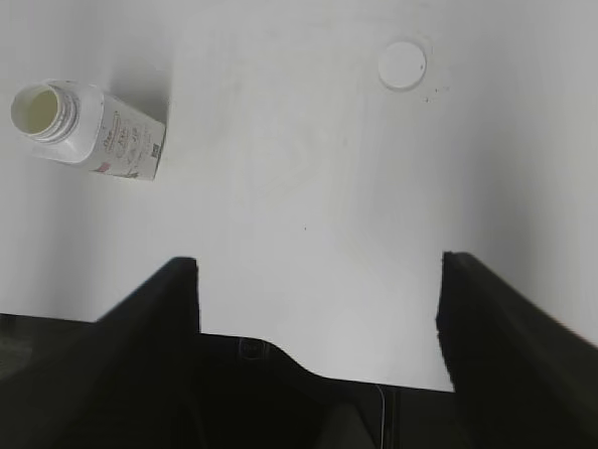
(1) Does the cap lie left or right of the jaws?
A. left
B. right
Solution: B. right
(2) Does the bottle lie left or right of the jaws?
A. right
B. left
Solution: B. left
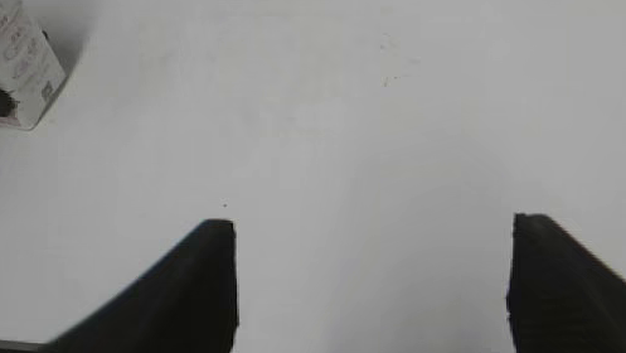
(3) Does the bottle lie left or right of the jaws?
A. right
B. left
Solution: B. left
